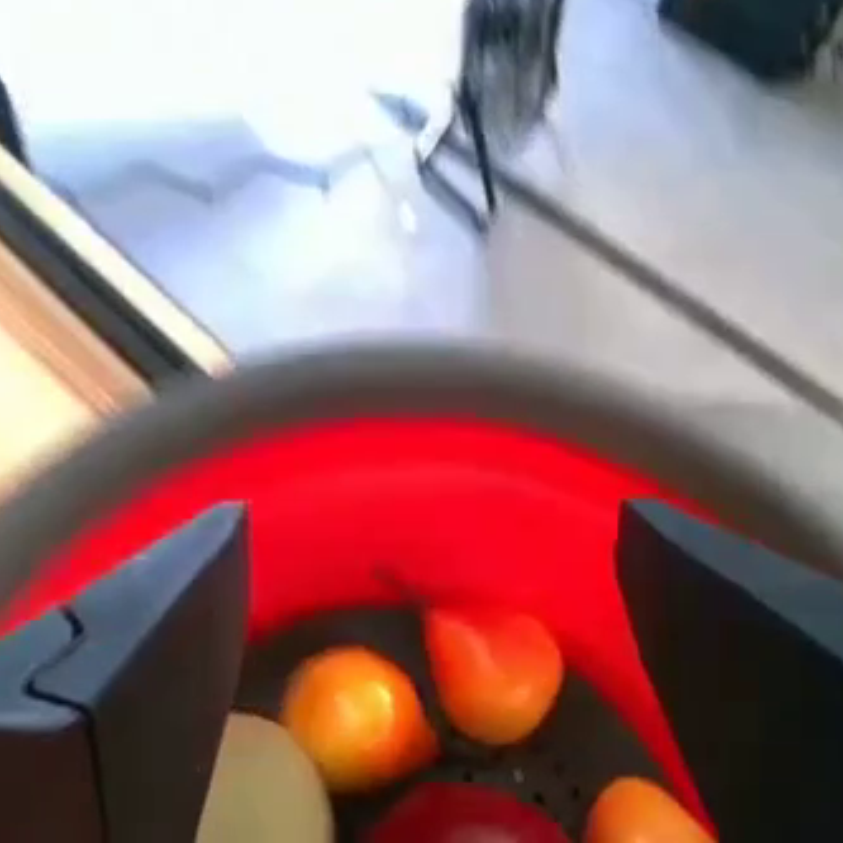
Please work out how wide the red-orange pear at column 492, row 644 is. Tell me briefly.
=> Measured across, the red-orange pear at column 492, row 644 comes to 2.9 cm.
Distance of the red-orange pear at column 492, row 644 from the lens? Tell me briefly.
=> Measured from the camera, the red-orange pear at column 492, row 644 is 18.8 cm away.
